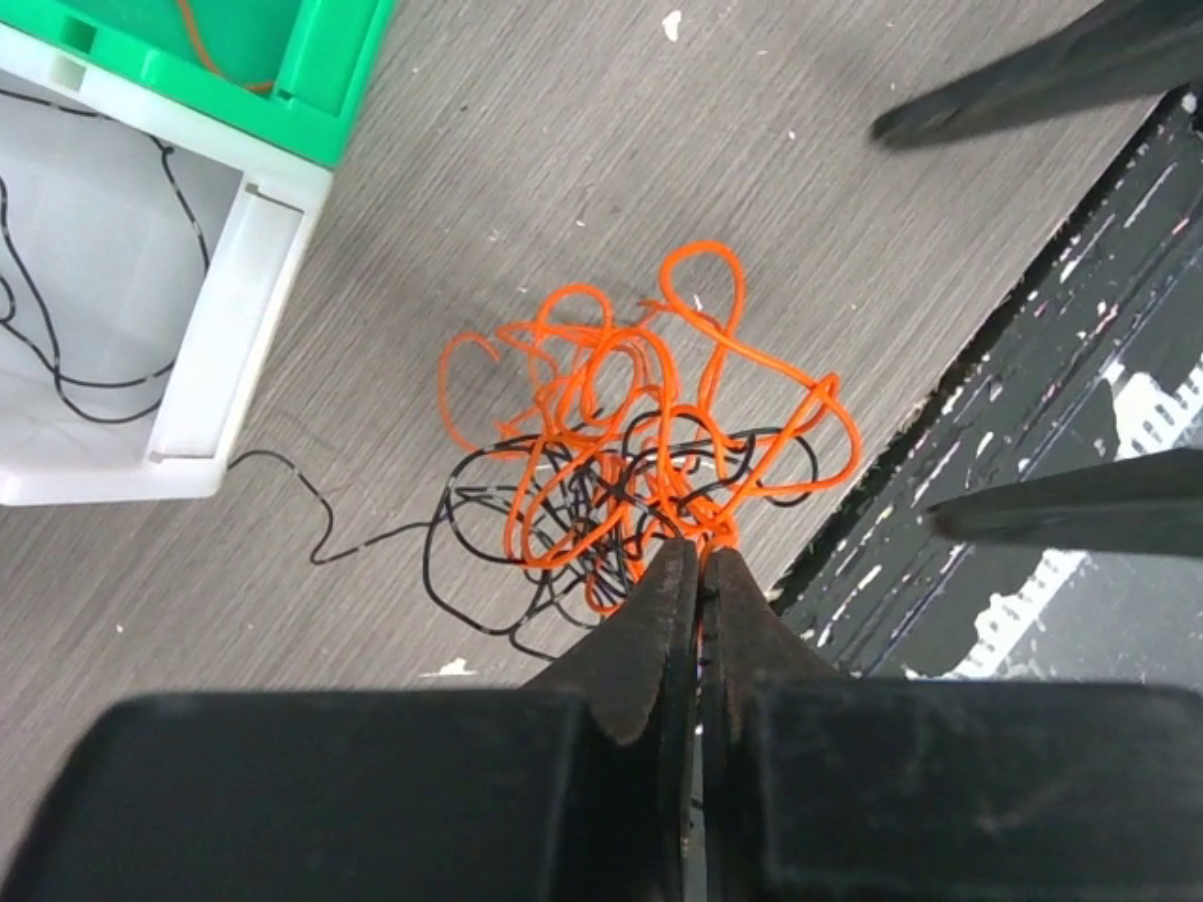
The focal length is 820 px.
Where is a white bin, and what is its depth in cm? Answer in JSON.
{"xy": [162, 318], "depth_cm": 28.5}
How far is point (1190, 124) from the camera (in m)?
0.387
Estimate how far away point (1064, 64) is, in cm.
12.4
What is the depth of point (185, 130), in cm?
22.0
